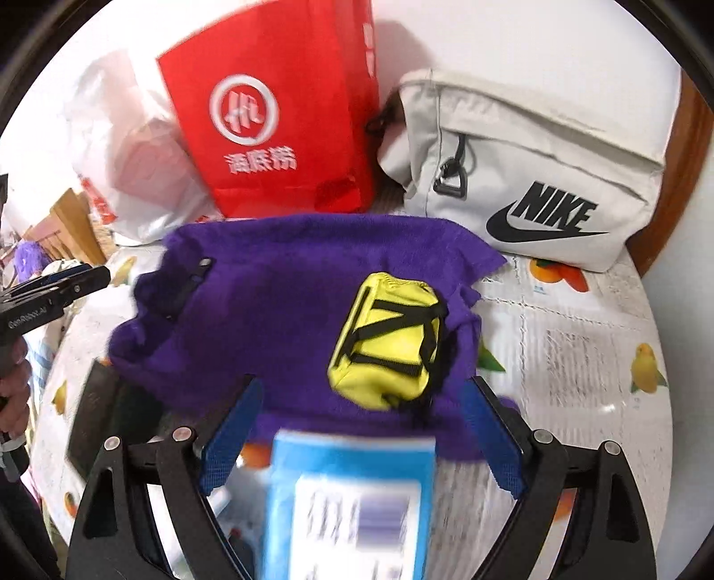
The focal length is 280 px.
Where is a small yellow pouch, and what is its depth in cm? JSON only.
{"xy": [388, 343], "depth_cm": 19.6}
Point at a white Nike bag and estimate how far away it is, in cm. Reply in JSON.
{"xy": [530, 178], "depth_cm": 19.8}
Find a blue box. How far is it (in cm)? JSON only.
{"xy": [352, 504], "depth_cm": 11.2}
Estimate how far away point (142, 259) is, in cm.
33.6
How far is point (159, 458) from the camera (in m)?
0.052
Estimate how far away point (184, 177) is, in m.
0.306
